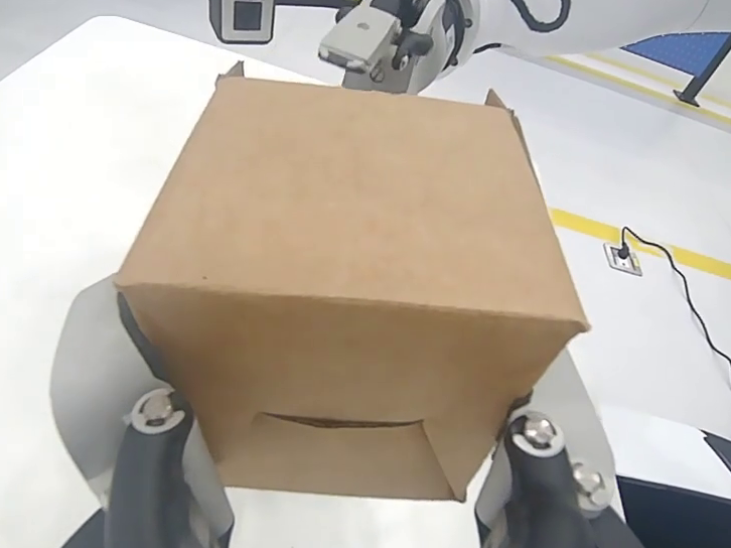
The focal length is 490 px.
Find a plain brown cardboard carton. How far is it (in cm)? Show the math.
Position in the image: (348, 278)
Endpoints: (123, 266), (582, 311)
Apparent size = √((582 - 123)² + (311 - 266)²) = 461 px
Real size ≈ 8.3 cm
Depth = focal length · real size / apparent size = 490 · 8.3 / 461 = 8.8 cm
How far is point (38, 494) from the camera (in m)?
0.25
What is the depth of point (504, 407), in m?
0.10
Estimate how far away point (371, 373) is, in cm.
9.8
